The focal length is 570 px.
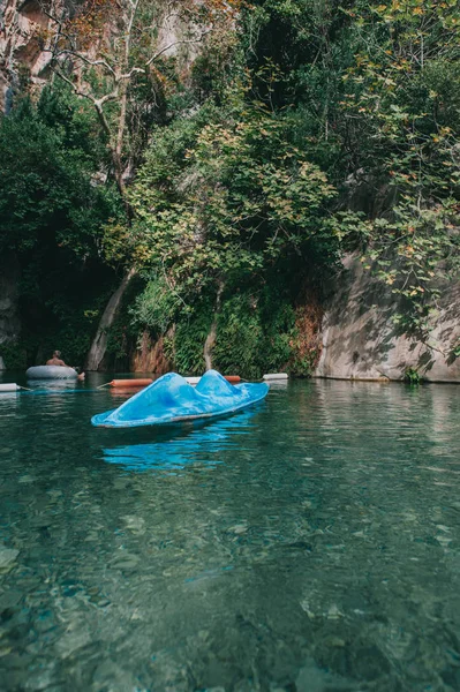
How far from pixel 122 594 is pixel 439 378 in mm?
11624

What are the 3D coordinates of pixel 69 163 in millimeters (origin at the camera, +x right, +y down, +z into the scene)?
(-5879, -6704, 20781)

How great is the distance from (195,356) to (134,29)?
46.9 ft

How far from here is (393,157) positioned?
1297 centimetres

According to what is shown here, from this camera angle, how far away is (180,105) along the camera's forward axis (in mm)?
21859

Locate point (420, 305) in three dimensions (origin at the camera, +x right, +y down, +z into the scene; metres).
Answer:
(4.29, -0.92, 12.77)

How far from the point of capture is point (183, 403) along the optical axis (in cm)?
677

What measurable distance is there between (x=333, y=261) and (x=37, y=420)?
32.1 feet

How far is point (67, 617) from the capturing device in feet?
7.02

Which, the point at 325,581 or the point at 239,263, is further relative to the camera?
the point at 239,263

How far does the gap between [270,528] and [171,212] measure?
15306 mm

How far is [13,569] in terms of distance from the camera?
2.57 meters

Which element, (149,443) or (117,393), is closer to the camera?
(149,443)

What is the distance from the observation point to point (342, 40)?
15.8 meters

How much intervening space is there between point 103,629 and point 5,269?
2299 cm

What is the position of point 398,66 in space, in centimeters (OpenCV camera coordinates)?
(367, -610, 1236)

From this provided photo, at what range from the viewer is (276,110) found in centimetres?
1742

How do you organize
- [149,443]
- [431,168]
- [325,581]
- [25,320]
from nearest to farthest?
[325,581], [149,443], [431,168], [25,320]

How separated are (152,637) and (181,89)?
2332 cm

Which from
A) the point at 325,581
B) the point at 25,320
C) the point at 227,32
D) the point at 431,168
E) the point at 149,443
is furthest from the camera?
the point at 25,320

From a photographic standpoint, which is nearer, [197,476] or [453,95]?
[197,476]

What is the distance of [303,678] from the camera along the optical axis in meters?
1.77

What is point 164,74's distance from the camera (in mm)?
22703
